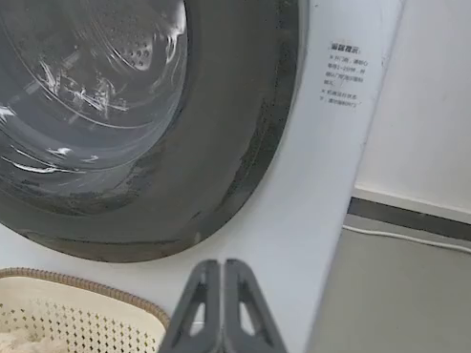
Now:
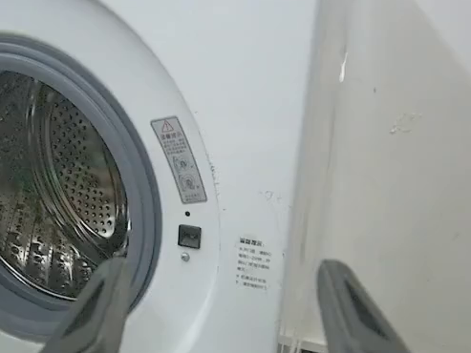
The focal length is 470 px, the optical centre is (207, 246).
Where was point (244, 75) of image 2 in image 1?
out of view
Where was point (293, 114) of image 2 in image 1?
out of view
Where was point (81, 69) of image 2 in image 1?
out of view
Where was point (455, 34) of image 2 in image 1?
out of view
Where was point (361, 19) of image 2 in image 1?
out of view
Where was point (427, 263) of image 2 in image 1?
out of view
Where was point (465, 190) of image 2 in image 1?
out of view
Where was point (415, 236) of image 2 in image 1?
out of view
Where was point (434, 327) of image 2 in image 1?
out of view
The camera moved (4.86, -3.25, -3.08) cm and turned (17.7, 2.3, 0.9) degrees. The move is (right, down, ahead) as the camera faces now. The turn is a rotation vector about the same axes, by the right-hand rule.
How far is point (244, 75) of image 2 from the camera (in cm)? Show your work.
In image 1: out of view, so can't triangulate
Depth ~ 36.5 cm
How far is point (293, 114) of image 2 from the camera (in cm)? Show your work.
In image 1: out of view, so can't triangulate
Depth ~ 36.2 cm
